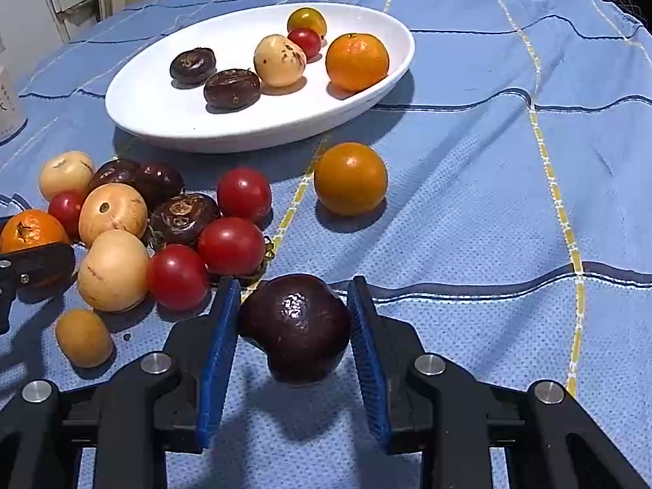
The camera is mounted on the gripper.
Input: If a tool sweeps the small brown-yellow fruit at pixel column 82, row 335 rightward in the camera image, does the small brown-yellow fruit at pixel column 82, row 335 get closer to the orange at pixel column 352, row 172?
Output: yes
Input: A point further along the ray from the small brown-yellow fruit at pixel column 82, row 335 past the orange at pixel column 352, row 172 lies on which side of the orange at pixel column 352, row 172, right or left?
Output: right
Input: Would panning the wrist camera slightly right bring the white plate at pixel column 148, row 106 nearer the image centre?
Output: no
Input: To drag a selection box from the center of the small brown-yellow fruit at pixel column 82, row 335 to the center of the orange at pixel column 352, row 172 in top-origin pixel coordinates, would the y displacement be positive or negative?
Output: negative
